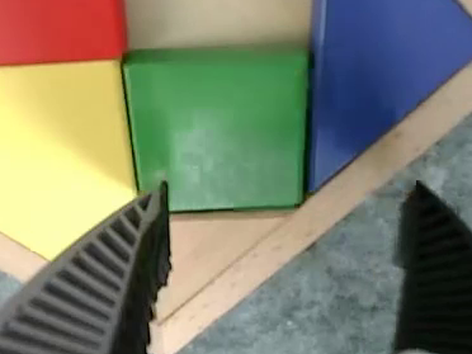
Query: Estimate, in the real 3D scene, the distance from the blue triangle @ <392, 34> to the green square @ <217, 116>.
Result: ~1.5 in.
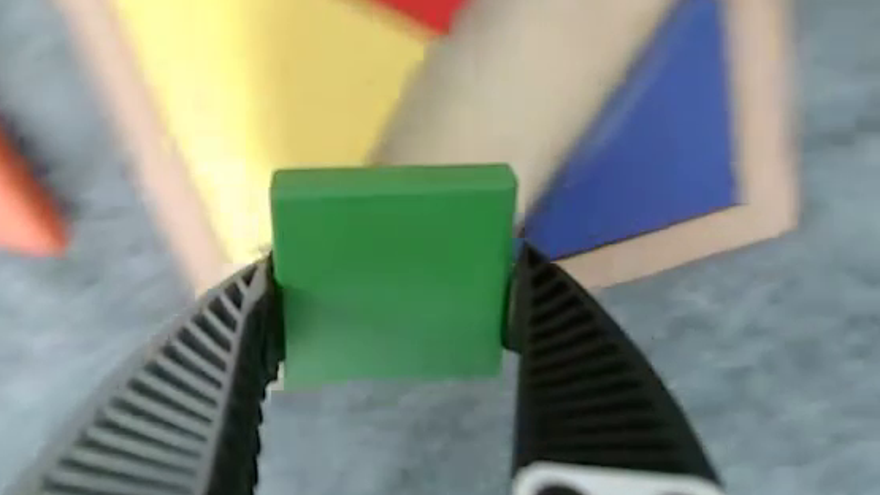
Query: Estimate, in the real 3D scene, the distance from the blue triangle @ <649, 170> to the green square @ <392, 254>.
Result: ~2.5 in.
